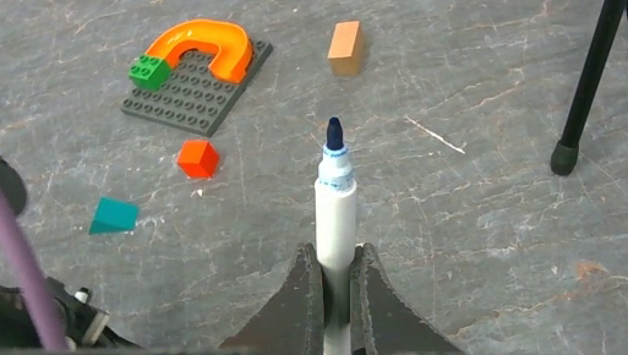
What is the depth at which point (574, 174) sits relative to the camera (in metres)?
0.392

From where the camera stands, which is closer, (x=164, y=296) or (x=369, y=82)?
(x=164, y=296)

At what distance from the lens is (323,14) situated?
0.590m

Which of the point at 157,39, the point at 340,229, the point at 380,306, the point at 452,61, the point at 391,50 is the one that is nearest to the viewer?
the point at 380,306

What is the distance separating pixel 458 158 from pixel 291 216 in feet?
0.483

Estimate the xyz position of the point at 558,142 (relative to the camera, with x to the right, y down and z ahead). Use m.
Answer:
(0.183, -0.026, 0.385)

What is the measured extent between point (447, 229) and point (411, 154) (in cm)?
7.9

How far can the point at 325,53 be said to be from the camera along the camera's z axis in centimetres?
55.3

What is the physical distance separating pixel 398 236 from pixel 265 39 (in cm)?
29.9

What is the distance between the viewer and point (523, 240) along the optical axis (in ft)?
1.230

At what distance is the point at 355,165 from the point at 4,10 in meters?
0.662

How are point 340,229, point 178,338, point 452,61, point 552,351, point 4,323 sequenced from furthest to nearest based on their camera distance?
point 452,61 → point 178,338 → point 552,351 → point 4,323 → point 340,229

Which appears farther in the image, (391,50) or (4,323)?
(391,50)

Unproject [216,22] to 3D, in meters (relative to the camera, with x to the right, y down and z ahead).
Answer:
(-0.105, -0.168, 0.586)

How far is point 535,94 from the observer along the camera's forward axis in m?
0.444

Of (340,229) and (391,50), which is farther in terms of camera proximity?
(391,50)

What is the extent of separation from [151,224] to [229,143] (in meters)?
0.105

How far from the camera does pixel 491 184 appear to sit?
409 millimetres

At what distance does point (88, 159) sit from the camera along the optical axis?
570 millimetres

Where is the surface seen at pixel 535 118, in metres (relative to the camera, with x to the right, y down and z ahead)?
(0.185, -0.049, 0.431)

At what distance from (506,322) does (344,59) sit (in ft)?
0.929

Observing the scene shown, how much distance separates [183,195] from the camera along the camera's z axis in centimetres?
50.1

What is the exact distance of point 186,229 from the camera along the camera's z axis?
18.77 inches
